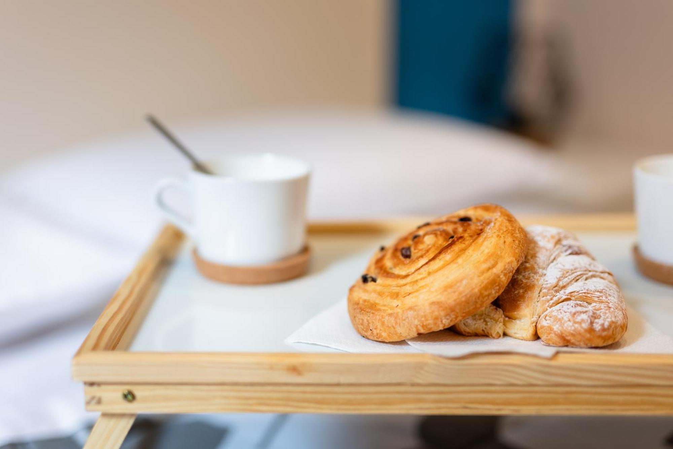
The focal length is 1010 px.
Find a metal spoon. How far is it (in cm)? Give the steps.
Pixel: (177, 144)
Edge pixels: (147, 115), (213, 174)
Apparent span = √((213 − 147)² + (174 − 115)²) = 89 px
True span ≈ 6.6 cm
Depth = focal length × true span ÷ apparent span = 1010 × 6.6 ÷ 89 = 74.9 cm
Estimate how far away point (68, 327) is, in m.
0.913
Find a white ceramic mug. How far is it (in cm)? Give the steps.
Pixel: (244, 208)
Edge pixels: (159, 210), (305, 204)
Apparent span = √((305 − 159)² + (210 − 204)²) = 146 px
True span ≈ 10.5 cm
Depth = focal length × true span ÷ apparent span = 1010 × 10.5 ÷ 146 = 72.6 cm
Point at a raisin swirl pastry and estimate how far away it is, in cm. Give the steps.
Pixel: (436, 274)
Edge pixels: (353, 323), (520, 226)
Apparent span = √((520 − 353)² + (323 − 226)²) = 193 px
True span ≈ 11.7 cm
Depth = focal length × true span ÷ apparent span = 1010 × 11.7 ÷ 193 = 61.2 cm
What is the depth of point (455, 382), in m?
0.575
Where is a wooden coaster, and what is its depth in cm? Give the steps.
Pixel: (257, 270)
Edge pixels: (200, 271), (307, 266)
Apparent span = √((307 − 200)² + (271 − 266)²) = 107 px
True span ≈ 7.8 cm
Depth = focal length × true span ÷ apparent span = 1010 × 7.8 ÷ 107 = 73.6 cm
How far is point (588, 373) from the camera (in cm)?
57.0
